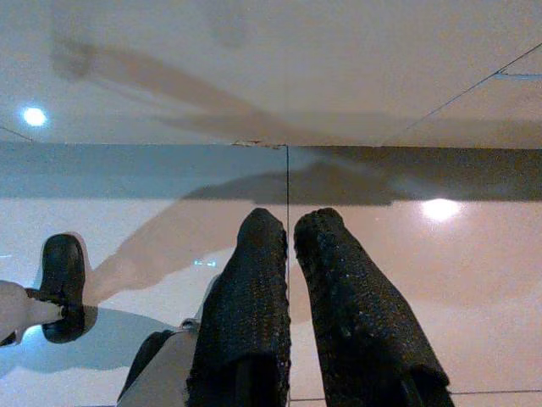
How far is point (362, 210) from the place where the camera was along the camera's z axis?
0.652 metres

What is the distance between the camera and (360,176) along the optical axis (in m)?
0.657

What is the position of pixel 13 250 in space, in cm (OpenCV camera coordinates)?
(-48.0, 9.7, 62.8)

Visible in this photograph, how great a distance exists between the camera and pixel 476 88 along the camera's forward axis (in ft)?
1.196

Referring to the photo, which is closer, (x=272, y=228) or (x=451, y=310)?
(x=272, y=228)

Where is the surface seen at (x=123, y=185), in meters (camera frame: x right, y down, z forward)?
(-0.280, -0.026, 0.643)

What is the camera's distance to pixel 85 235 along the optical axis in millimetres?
634

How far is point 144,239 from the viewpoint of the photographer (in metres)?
0.636

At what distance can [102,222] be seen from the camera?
638 millimetres

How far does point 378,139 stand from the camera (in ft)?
1.957

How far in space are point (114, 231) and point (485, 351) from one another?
739 mm

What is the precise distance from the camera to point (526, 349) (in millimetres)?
634

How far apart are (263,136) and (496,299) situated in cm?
54.7

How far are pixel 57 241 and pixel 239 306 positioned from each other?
2.118ft

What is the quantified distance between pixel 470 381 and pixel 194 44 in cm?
72.8

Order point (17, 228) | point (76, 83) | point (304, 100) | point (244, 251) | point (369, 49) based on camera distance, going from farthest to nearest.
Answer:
point (17, 228) > point (304, 100) > point (76, 83) > point (369, 49) > point (244, 251)

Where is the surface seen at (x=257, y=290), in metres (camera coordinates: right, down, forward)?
(-0.002, 0.017, 0.064)

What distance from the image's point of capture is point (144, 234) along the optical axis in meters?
0.637

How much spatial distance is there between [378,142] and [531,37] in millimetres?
355

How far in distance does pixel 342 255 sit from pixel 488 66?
0.335 m

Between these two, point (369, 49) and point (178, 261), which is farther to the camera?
point (178, 261)

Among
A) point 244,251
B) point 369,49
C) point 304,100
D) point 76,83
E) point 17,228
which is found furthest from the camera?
point 17,228

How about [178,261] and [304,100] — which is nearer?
[304,100]
